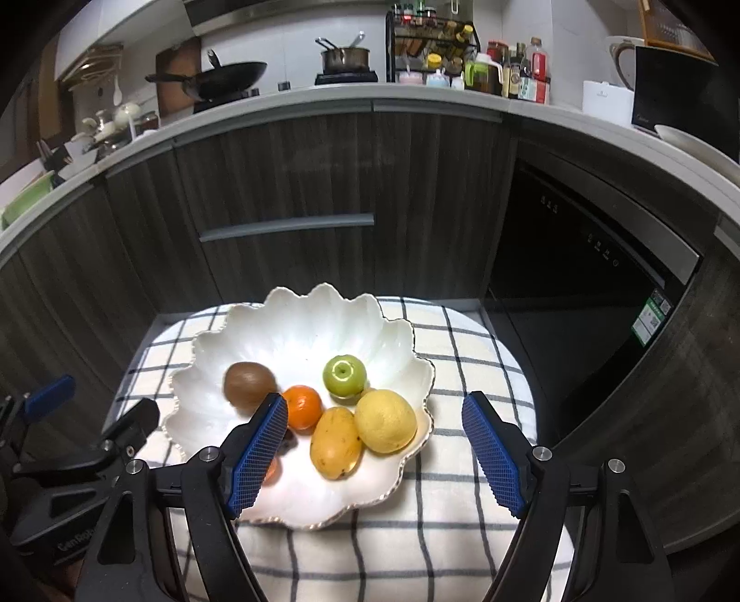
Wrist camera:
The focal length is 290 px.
**Measured horizontally, which is nearer the right border of the photo: the brown kiwi or the yellow lemon?**
the yellow lemon

**If a hook dragged the brown kiwi horizontally until it lined up with the picture's centre, would it move right or left?**
right

